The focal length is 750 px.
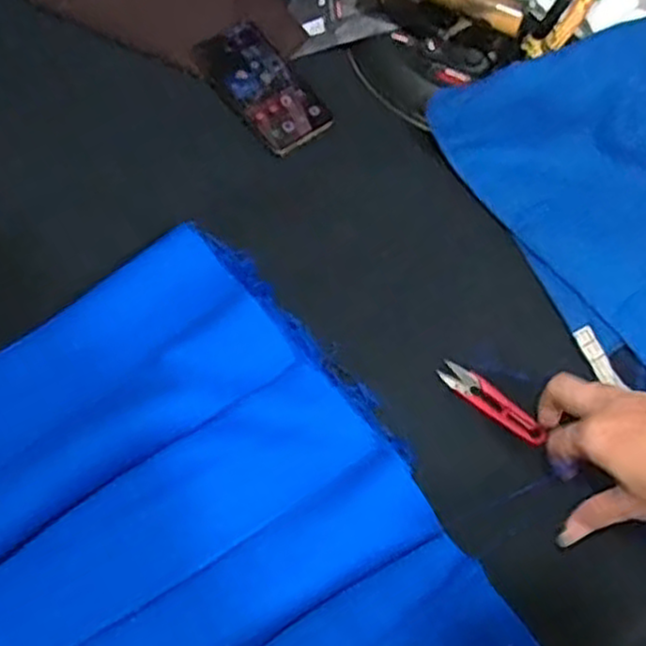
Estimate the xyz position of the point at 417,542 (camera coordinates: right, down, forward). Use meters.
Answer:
(0.074, 0.172, 0.576)

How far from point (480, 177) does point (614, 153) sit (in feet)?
0.417

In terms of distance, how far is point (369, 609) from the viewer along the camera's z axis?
1.882 feet

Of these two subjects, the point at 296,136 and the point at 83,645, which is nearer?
the point at 83,645

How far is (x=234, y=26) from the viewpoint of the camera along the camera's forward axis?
0.819m

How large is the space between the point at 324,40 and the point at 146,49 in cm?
20.1

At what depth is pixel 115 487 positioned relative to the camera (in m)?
0.612

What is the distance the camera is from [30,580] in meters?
0.575

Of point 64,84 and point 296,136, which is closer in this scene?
point 296,136

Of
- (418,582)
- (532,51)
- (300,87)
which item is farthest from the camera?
(300,87)

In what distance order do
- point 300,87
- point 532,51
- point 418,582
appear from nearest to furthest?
point 418,582 < point 532,51 < point 300,87

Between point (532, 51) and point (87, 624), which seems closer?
point (87, 624)

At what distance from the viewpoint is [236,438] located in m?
0.616

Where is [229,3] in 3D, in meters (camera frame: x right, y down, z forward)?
(-0.102, -0.346, 0.833)

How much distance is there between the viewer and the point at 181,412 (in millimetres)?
624

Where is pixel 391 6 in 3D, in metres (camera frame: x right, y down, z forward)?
(0.069, -0.321, 0.784)

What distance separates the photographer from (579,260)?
0.683m

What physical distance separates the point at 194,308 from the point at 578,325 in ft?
1.099

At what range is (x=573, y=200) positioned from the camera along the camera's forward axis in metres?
0.702

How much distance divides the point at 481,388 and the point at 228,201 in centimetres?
35.3

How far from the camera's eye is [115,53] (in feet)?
2.768

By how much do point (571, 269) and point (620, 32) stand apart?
0.240m

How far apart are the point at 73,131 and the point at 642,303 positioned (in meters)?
0.628
